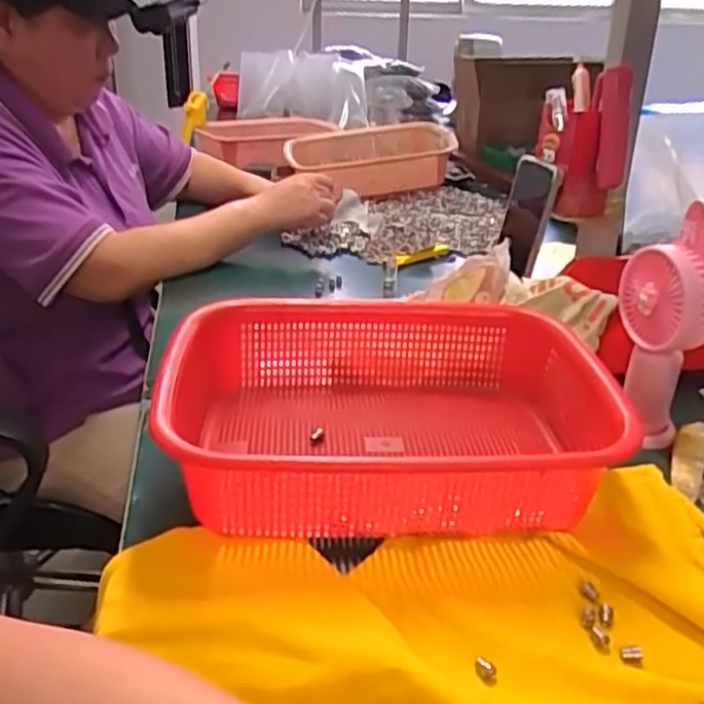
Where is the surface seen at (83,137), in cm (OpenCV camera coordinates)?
(-35.9, -28.7, 94.8)

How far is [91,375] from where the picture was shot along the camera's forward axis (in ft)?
3.19

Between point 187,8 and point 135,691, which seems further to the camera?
point 187,8

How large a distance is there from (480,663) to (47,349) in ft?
2.58

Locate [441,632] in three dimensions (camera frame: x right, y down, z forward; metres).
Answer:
(0.045, 0.142, 0.354)

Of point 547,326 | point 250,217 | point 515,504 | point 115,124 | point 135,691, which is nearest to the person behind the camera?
point 135,691

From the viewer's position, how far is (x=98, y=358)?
0.97m

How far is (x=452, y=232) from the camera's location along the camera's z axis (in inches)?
39.55

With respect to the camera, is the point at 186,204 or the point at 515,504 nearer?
the point at 515,504

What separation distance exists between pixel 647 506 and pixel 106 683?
1.109 feet

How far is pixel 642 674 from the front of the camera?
0.34m

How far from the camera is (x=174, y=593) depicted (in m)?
0.37

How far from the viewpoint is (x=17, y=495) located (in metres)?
0.92

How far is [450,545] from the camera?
1.356ft

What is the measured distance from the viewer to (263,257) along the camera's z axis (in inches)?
37.92

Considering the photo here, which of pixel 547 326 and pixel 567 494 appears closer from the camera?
pixel 567 494

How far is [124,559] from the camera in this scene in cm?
39.8

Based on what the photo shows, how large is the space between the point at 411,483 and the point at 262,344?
0.21 metres

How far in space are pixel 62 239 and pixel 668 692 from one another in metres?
0.71

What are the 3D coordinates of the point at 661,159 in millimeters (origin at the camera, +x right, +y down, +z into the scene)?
(448, -278, 1012)

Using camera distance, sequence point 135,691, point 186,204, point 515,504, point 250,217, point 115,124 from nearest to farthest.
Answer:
point 135,691
point 515,504
point 250,217
point 115,124
point 186,204

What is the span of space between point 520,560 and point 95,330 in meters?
0.72

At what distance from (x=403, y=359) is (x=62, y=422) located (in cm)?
60.7
